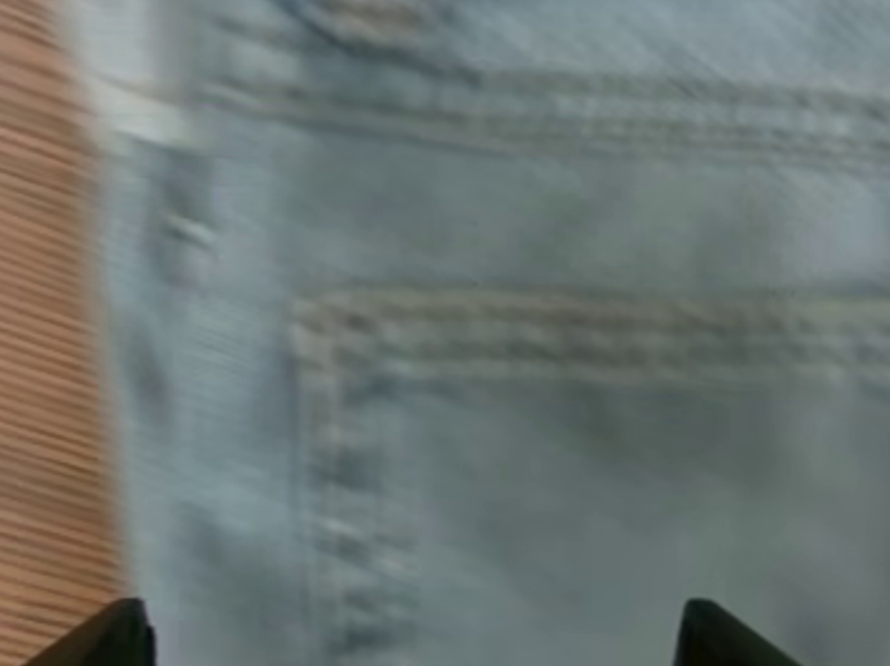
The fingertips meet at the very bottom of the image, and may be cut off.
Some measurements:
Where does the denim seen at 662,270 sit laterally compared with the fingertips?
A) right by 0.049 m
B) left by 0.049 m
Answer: A
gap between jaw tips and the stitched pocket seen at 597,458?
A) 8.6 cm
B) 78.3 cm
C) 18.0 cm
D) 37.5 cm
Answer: A
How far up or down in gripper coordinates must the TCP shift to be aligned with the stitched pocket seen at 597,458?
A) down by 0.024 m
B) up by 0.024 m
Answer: A
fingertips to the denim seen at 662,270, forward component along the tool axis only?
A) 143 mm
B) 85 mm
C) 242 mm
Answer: B
